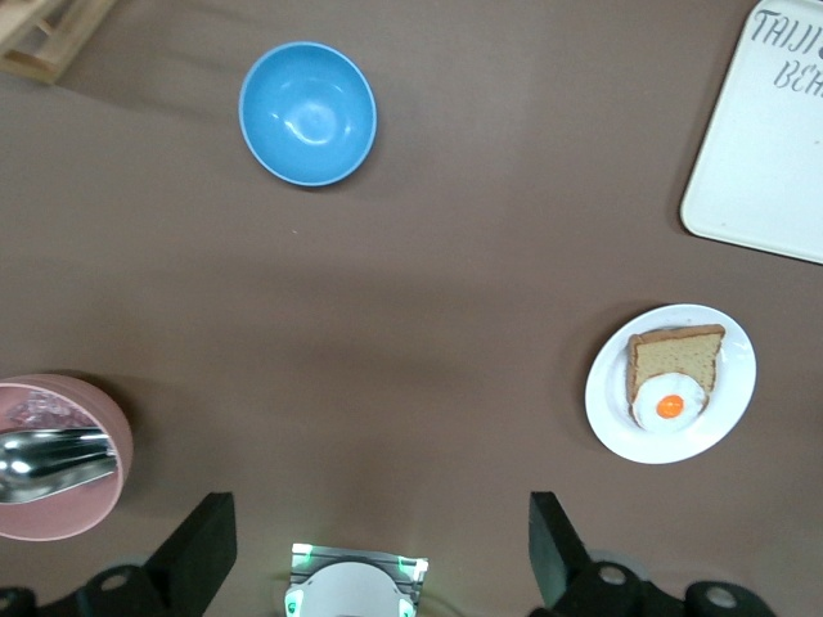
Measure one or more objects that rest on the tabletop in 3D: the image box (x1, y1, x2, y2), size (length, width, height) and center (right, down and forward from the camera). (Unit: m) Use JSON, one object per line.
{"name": "blue bowl", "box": [239, 41, 377, 186], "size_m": [0.133, 0.133, 0.050], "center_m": [-0.106, -0.200, 0.526]}

